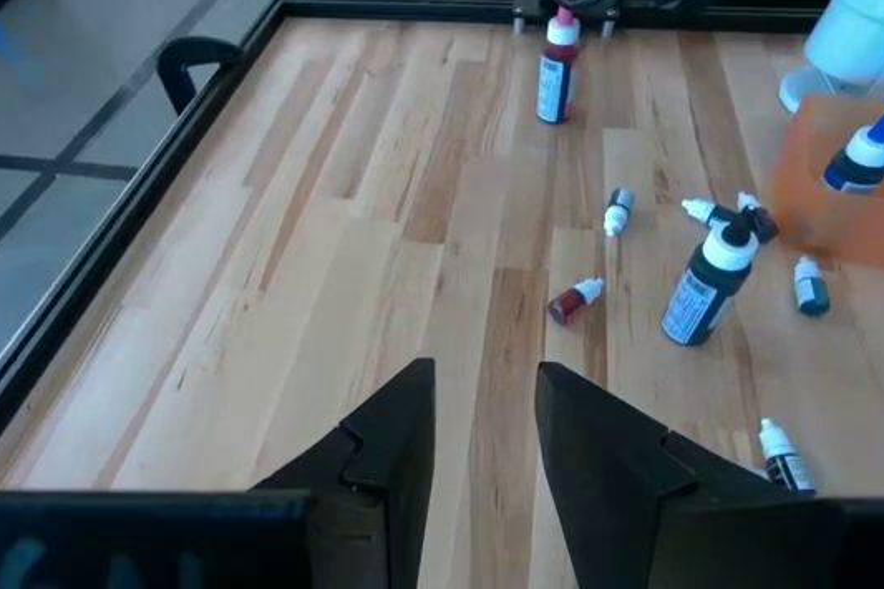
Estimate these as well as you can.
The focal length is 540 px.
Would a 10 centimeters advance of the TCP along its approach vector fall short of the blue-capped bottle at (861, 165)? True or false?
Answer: True.
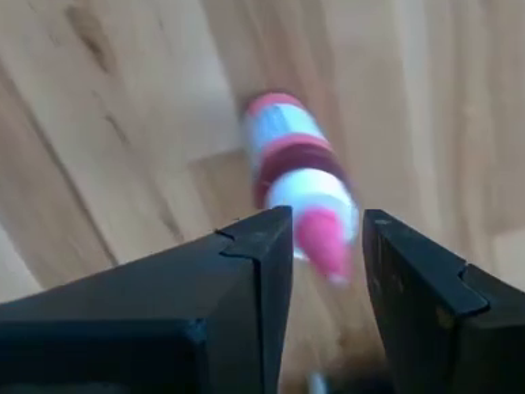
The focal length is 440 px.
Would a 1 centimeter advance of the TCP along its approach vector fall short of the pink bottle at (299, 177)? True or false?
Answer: True.
